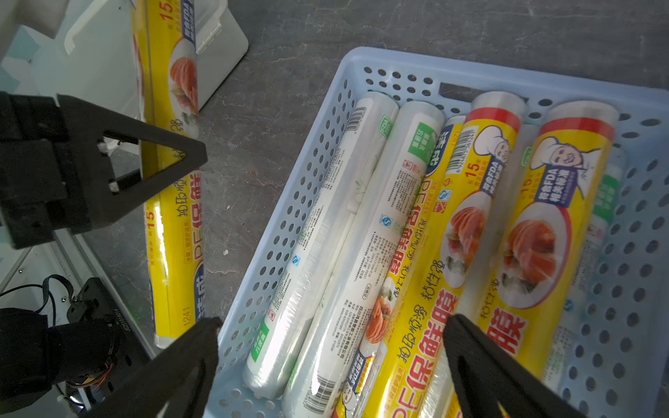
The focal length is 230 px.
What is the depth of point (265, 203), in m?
0.316
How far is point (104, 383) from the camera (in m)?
0.319
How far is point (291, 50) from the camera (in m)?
0.368
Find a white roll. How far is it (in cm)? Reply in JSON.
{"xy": [366, 257], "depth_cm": 21.5}
